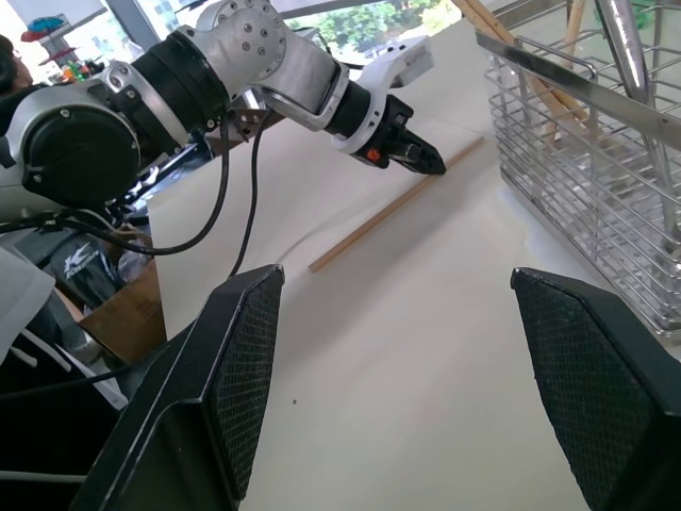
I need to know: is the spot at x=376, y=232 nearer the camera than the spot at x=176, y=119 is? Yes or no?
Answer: no
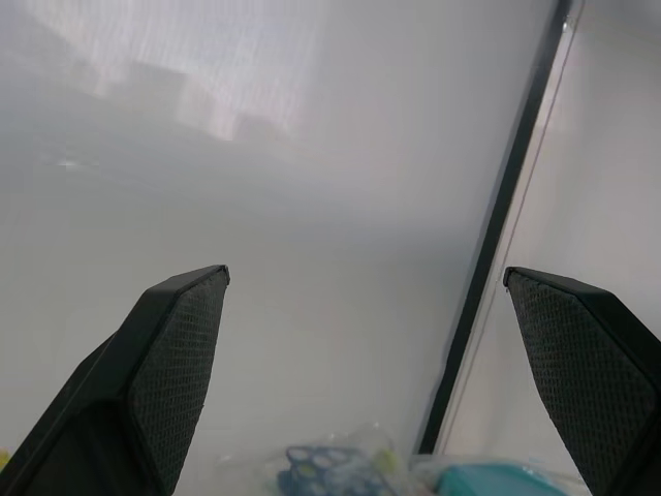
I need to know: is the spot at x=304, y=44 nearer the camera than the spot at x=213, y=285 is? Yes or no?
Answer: no
